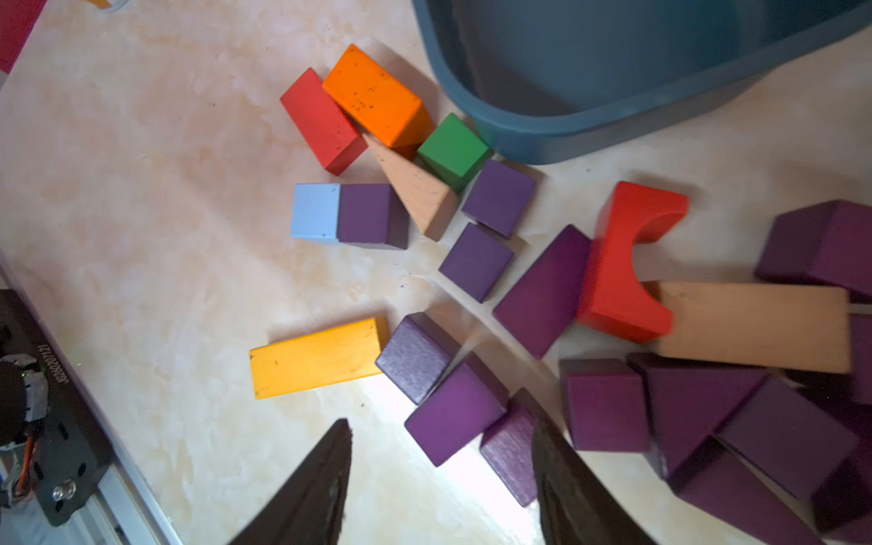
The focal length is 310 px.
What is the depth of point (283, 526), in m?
0.061
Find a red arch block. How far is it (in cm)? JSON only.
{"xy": [640, 214], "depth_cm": 12.9}
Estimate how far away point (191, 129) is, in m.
0.238
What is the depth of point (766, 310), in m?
0.117
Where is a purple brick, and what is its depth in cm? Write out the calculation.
Position in the image: (537, 307)
Edge pixels: (514, 336), (590, 249)
Size in pixels = sqrt((590 - 514)**2 + (336 - 249)**2) = 116 px
Actual size ~ 5.7 cm
Distance = focal length * actual size / size in pixels = 310 * 5.7 / 116 = 15.2 cm
